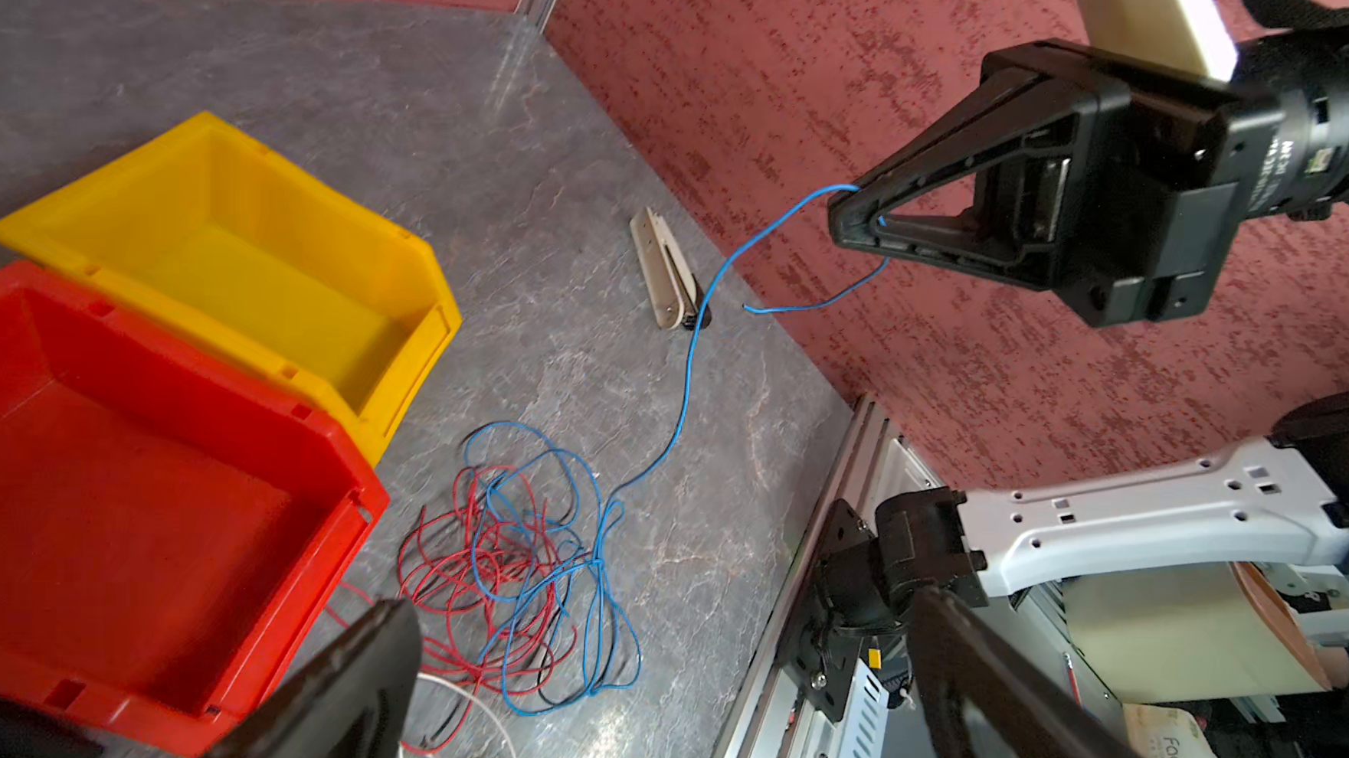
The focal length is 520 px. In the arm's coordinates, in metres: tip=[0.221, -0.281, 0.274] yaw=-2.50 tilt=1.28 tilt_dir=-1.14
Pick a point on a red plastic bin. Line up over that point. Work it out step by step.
Red plastic bin: pixel (161, 508)
Spot straight below the gripper: (366, 754)
Error right in the image ~ -0.128 m
Error up in the image ~ 0.087 m
Image right, in the arm's axes = (cos(yaw), sin(yaw)) = (cos(-2.50), sin(-2.50)) = (-0.801, -0.598)
Image up, in the arm's axes = (-sin(yaw), cos(yaw)) = (0.598, -0.801)
Move = error right * image right + error up * image up = -0.128 * (-0.801, -0.598) + 0.087 * (0.598, -0.801) = (0.155, 0.007) m
Target = tip + move = (0.221, -0.281) + (0.155, 0.007) = (0.376, -0.274) m
Length of the move = sqrt(0.155**2 + 0.007**2) = 0.155 m
Lined up before the move (within 0.02 m)? 0.155 >= 0.02, so no
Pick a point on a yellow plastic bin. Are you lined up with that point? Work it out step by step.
Yellow plastic bin: pixel (202, 230)
Spot straight below the gripper: (366, 754)
Error right in the image ~ -0.191 m
Error up in the image ~ 0.246 m
Image right, in the arm's axes = (cos(yaw), sin(yaw)) = (cos(-2.50), sin(-2.50)) = (-0.801, -0.598)
Image up, in the arm's axes = (-sin(yaw), cos(yaw)) = (0.598, -0.801)
Move = error right * image right + error up * image up = -0.191 * (-0.801, -0.598) + 0.246 * (0.598, -0.801) = (0.300, -0.083) m
Target = tip + move = (0.221, -0.281) + (0.300, -0.083) = (0.521, -0.364) m
Length of the move = sqrt(0.300**2 + (-0.083)**2) = 0.311 m
Lined up (within 0.02 m)? 0.311 >= 0.02, so no
